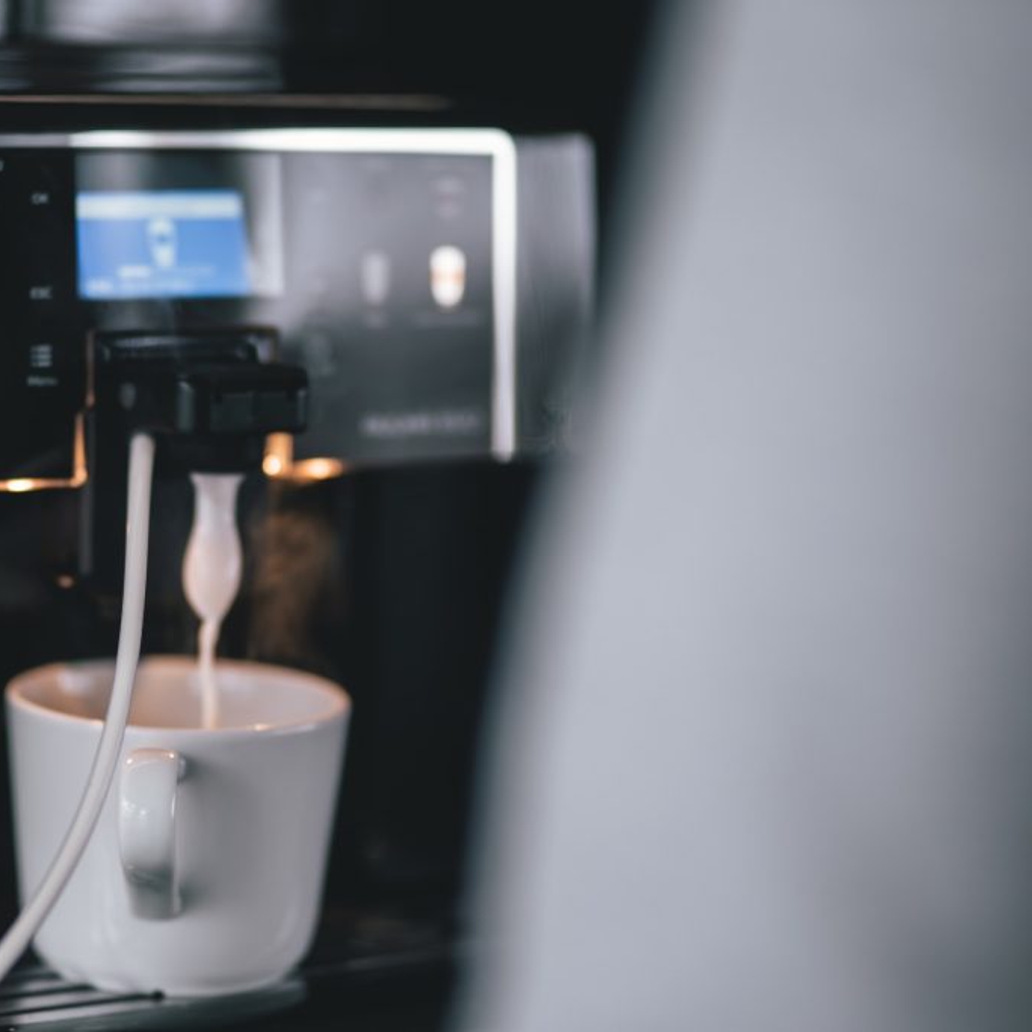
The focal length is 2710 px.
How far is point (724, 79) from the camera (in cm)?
38.8
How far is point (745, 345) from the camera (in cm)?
38.8
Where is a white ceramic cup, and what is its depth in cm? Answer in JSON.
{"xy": [180, 821], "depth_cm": 71.5}
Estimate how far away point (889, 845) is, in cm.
37.8
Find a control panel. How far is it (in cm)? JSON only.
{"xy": [150, 253], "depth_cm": 74.7}
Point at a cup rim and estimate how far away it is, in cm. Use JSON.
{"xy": [186, 661], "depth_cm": 78.7}
